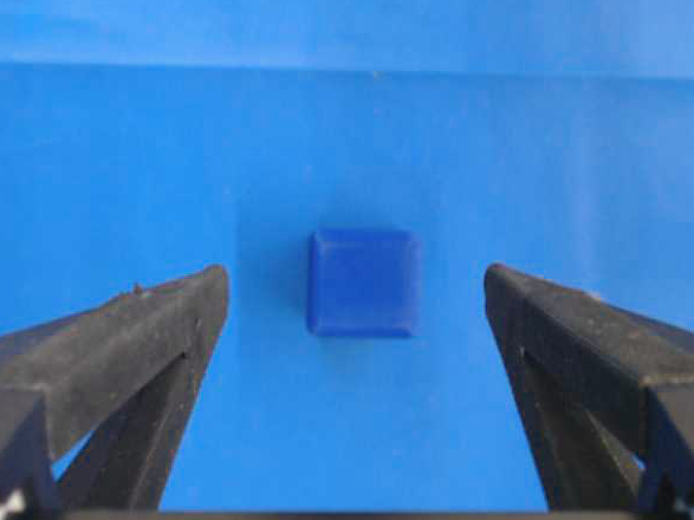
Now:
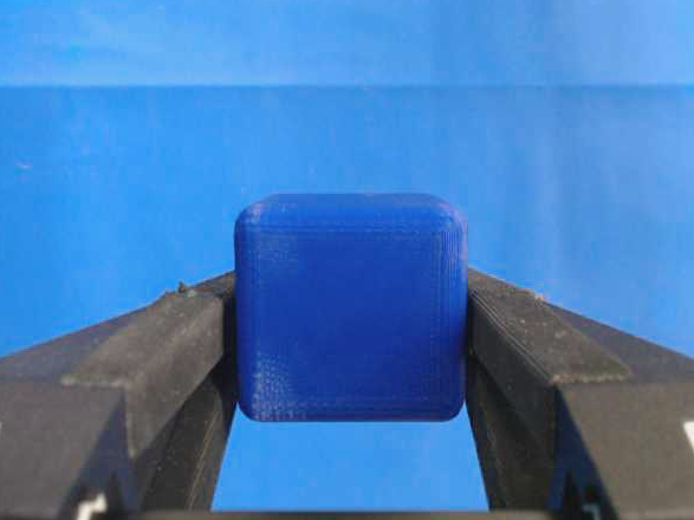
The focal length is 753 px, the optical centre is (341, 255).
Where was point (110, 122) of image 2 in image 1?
[79, 105]
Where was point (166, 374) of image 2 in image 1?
on the gripper
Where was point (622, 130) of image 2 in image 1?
[670, 130]
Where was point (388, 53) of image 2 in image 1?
[405, 33]
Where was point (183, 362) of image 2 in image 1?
on the gripper
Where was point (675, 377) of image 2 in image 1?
on the gripper
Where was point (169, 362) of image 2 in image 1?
on the gripper
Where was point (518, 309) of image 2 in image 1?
on the gripper
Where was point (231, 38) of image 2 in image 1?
[221, 9]
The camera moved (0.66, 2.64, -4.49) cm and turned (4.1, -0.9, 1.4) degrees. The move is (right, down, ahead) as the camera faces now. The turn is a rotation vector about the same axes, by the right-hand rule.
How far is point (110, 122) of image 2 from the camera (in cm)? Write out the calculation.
Match in image 1: (79, 105)
Lens distortion: small
Without the rotation = (79, 105) rotated by (-4.1, 0.9, -1.4) degrees = (92, 167)
Parallax in y = 167 - 122 = 45 px
Pixels from centre = 167 - 255 = -88 px
Depth = (focal length * move down - pixels from centre * move ahead) / parallax = (753 * 2.64 - (-88) * (-4.49)) / 45 = (1987.92 - 395.12) / 45 = 1592.8 / 45 = 35.4 cm
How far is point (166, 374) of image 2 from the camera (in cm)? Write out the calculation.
Match in image 1: it moves with the camera, so can't triangulate
Estimated depth ~ 11.3 cm
